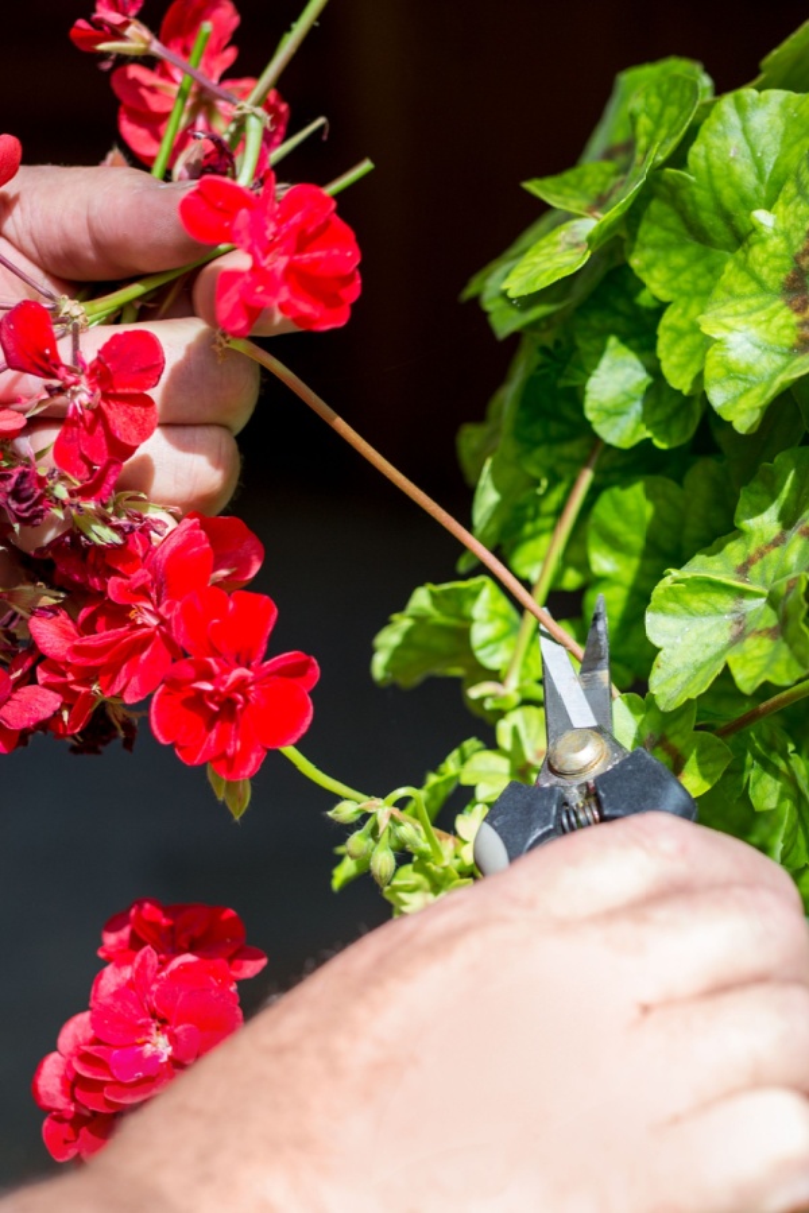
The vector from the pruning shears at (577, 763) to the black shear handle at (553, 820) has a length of 1.5 cm.
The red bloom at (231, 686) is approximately 4.4 cm in width.
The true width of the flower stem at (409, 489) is 0.3 cm.
